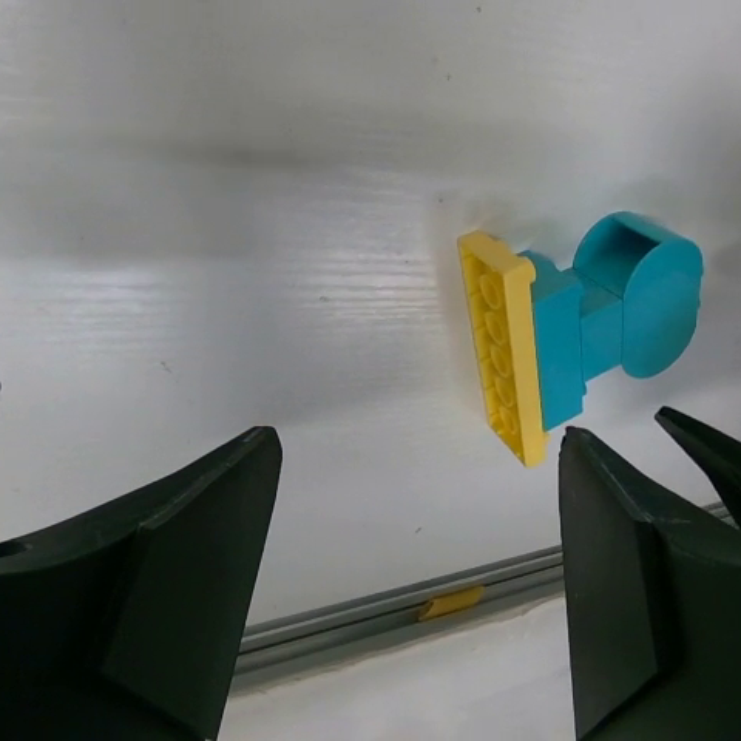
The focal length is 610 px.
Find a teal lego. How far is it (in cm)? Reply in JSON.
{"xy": [621, 307], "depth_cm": 22.6}
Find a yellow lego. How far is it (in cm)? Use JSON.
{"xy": [497, 277], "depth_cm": 20.0}
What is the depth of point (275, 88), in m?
0.17
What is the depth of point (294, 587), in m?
0.28
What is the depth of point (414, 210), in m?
0.20
